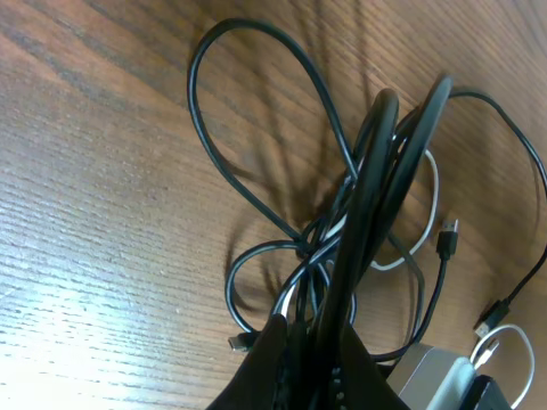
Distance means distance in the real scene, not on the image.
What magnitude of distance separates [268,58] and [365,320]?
201 mm

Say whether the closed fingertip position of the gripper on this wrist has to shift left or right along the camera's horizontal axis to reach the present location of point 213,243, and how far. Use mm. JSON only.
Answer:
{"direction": "left", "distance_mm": 43}

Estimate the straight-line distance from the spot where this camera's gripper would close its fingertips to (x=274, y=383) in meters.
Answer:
0.033

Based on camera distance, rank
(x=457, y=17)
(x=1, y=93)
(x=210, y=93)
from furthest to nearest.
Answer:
(x=457, y=17) → (x=210, y=93) → (x=1, y=93)

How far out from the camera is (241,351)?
0.800 feet

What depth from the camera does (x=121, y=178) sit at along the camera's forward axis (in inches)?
7.73

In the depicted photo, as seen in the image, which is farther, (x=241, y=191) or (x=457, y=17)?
(x=457, y=17)

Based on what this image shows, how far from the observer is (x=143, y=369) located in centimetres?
22.1

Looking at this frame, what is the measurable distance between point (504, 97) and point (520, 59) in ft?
0.117

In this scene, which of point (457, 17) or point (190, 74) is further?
point (457, 17)

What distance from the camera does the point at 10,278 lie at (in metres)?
0.187

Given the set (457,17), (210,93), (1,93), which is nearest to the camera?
(1,93)

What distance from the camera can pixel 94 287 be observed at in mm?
202

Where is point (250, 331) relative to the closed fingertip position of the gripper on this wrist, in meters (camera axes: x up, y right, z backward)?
(-0.048, -0.023, -0.145)

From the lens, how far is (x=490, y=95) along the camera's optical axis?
0.946 ft

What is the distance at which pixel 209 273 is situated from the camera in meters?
0.225

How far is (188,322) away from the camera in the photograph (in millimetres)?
226

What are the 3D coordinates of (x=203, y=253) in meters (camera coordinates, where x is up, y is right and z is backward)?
(-0.028, -0.040, -0.221)

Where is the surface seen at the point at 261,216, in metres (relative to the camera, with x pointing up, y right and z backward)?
(-0.007, -0.007, -0.231)

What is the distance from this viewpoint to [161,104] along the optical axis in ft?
0.643

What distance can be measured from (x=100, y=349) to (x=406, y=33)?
0.888ft

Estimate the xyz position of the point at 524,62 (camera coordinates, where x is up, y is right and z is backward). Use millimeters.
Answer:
(124, 216, -297)

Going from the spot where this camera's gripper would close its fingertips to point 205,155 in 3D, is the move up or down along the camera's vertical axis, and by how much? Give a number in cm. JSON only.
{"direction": "up", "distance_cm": 6.1}

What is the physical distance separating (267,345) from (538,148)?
0.367 meters

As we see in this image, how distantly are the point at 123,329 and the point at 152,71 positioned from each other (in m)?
0.139

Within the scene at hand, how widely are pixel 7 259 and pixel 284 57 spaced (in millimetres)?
174

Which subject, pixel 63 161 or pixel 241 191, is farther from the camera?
pixel 241 191
